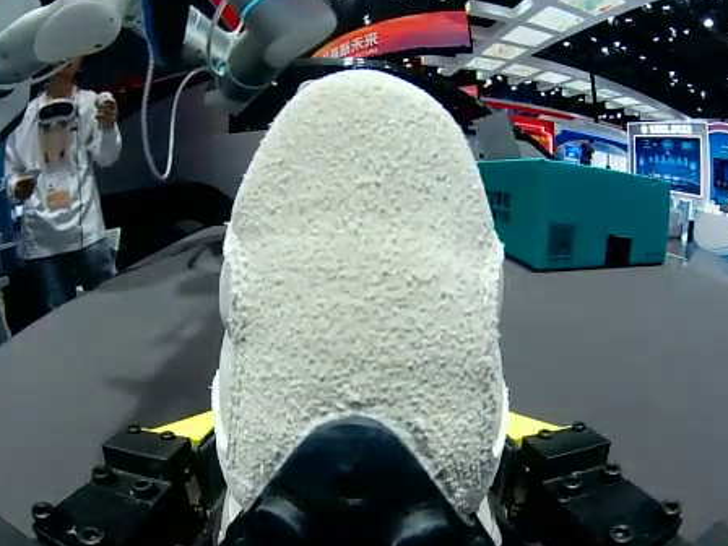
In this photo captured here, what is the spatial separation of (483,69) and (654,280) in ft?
21.885

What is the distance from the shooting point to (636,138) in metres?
4.951

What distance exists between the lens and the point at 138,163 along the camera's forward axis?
7.626ft

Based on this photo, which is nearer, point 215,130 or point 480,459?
point 480,459

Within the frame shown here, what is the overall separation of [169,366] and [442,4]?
640.5cm

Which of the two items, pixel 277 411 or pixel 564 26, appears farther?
pixel 564 26

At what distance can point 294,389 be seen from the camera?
61 mm

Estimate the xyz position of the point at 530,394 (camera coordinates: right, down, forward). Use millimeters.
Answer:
(93, 66, 168)

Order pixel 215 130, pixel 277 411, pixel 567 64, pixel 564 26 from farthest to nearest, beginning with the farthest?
pixel 567 64, pixel 564 26, pixel 215 130, pixel 277 411

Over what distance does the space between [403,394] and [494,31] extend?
6.781 m

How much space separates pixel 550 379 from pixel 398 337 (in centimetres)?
16.4

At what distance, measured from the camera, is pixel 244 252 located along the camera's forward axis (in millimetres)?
68

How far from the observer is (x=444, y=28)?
14.894 ft

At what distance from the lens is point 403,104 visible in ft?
0.231

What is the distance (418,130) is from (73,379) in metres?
0.264

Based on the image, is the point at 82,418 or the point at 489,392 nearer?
the point at 489,392

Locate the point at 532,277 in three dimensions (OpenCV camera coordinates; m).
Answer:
(0.201, 0.003, 0.379)

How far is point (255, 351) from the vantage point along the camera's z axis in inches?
2.51

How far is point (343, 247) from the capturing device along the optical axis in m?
0.066

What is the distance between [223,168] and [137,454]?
2.768 m

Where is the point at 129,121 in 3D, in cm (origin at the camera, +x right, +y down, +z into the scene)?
(-198.4, -132.6, 223.5)

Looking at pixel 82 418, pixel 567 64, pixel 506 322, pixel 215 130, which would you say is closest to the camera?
pixel 82 418

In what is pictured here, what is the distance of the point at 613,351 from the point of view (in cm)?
19.8
